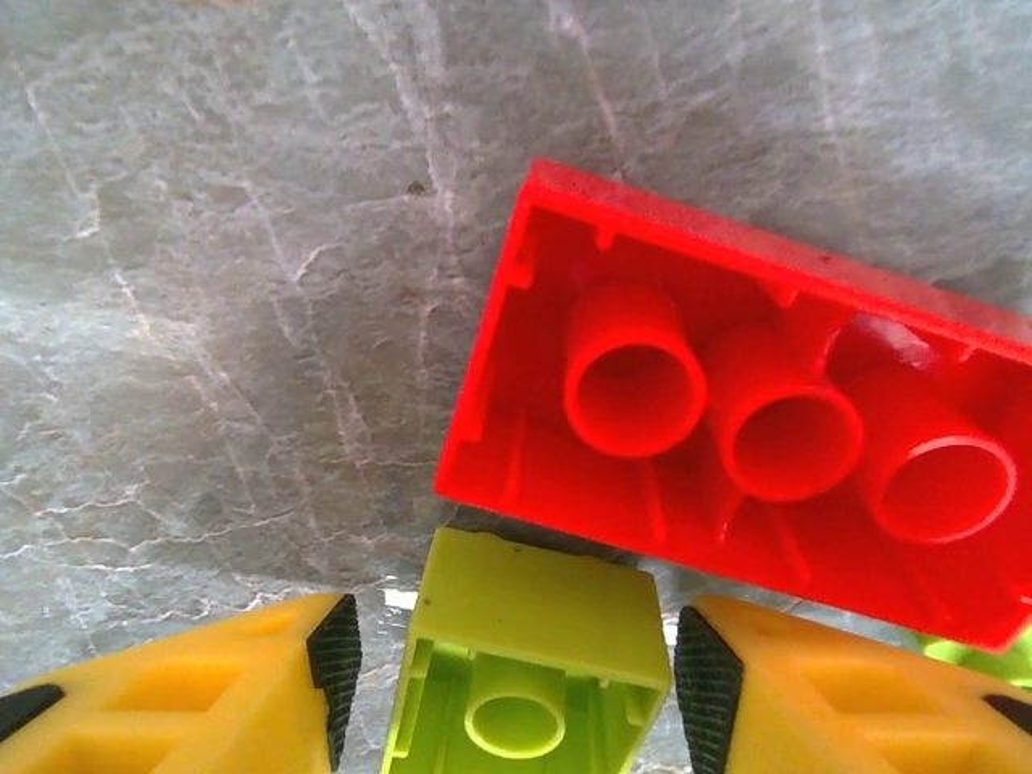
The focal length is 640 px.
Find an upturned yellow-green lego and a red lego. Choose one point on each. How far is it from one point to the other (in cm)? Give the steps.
Upturned yellow-green lego: at (532, 645), depth ≈ 7.4 cm
Red lego: at (758, 420), depth ≈ 6.5 cm
Gap across the image ≈ 3.5 cm
Depth gap = 7.4 - 6.5 = 0.9 cm
Straight-line distance = √(gap across the image² + depth gap²) = √(3.5² + 0.9²) = 3.6 cm
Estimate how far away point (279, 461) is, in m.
0.09
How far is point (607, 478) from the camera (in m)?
0.07
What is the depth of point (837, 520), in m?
0.07
